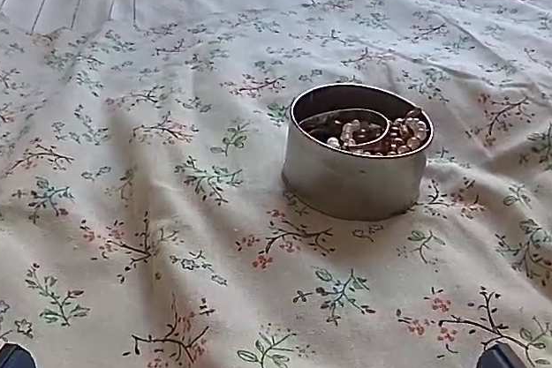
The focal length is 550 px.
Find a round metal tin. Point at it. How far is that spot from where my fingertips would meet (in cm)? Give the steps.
Where the fingertips would meet: pixel (250, 340), depth ≈ 13.1 cm
Round metal tin: pixel (359, 158), depth ≈ 32.2 cm
Forward = object depth - fingertip depth = 32.2 - 13.1 = 19.1 cm
Right of the fingertips ≈ 6.5 cm
Down from the fingertips ≈ -5.9 cm
Straight-line distance = √(forward² + right² + down²) = √(19.1² + 6.5² + (-5.9)²) = 21.0 cm
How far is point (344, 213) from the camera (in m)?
0.35
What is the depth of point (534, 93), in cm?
39.3
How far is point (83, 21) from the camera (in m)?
0.68
